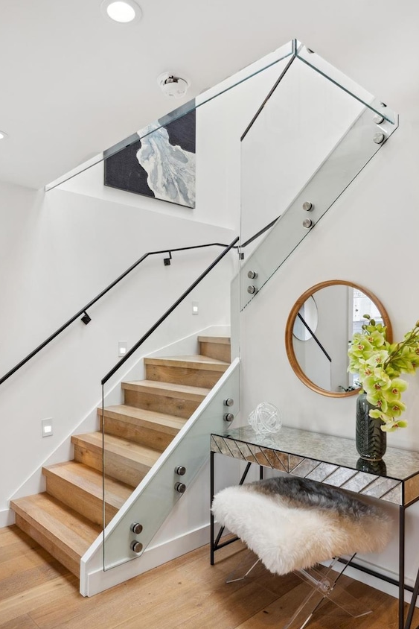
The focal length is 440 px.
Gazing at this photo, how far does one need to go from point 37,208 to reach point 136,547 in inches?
96.3

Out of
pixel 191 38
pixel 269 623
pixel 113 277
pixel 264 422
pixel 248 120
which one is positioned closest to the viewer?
pixel 191 38

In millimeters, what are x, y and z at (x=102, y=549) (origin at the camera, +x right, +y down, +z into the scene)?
(-558, 1225, 2270)

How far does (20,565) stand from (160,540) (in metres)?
0.83

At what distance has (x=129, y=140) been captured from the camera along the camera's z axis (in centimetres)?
251

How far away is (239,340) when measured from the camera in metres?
3.02

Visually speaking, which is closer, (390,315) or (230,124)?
(390,315)

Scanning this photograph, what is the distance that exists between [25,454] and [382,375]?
8.54ft

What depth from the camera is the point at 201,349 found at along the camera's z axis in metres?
2.90

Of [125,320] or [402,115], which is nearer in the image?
[402,115]

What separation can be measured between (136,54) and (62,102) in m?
0.54

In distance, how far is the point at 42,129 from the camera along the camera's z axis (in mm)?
2381

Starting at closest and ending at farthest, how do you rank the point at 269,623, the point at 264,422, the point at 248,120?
the point at 269,623 → the point at 264,422 → the point at 248,120

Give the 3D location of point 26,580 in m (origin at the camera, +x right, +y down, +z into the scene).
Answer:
(-1.00, 1.45, 2.38)

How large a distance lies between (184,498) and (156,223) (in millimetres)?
2471

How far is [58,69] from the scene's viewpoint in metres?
1.87

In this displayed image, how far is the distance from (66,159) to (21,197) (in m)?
0.68

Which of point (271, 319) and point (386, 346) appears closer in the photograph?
point (386, 346)

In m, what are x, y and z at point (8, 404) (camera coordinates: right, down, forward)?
(-1.43, 0.64, 3.15)

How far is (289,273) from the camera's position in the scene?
275cm

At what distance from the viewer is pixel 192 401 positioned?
8.99ft

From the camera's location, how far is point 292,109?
8.81ft

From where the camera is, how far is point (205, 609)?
6.91 feet
